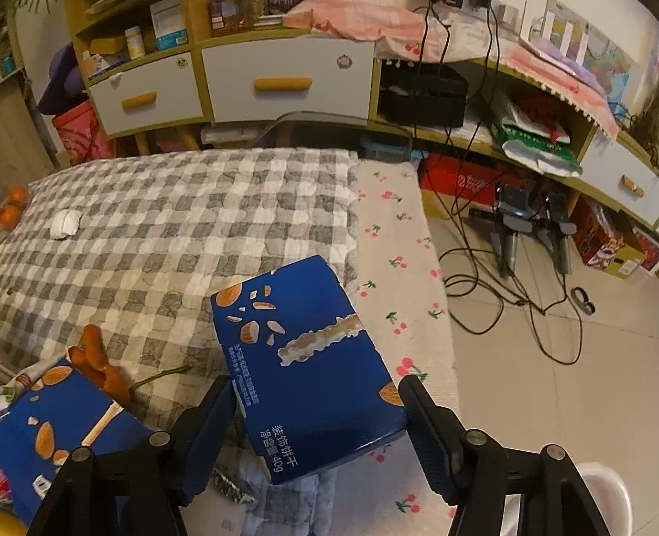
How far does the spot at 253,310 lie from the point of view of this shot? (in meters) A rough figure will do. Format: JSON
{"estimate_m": 0.12}
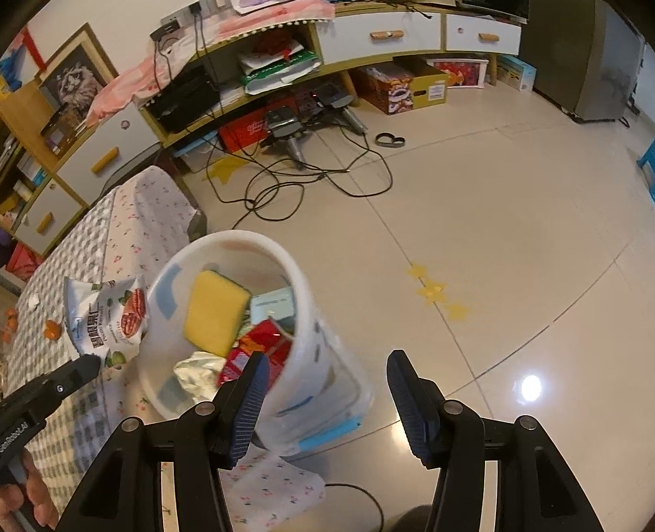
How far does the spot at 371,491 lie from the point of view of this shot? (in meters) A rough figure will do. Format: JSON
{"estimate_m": 0.34}
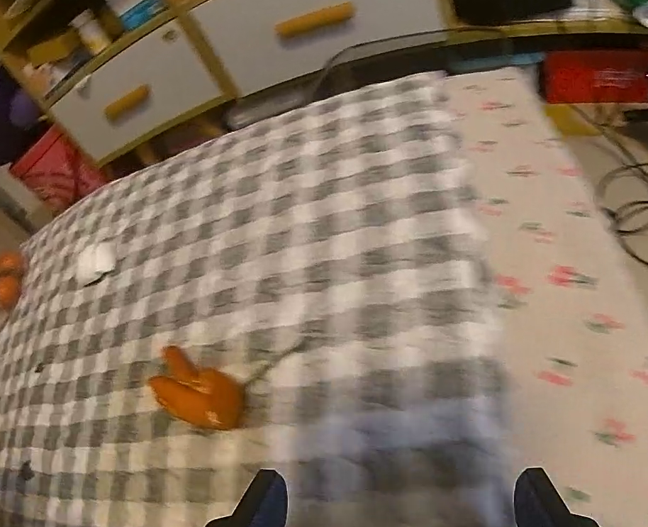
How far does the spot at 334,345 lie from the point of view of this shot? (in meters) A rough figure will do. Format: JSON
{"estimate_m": 0.19}
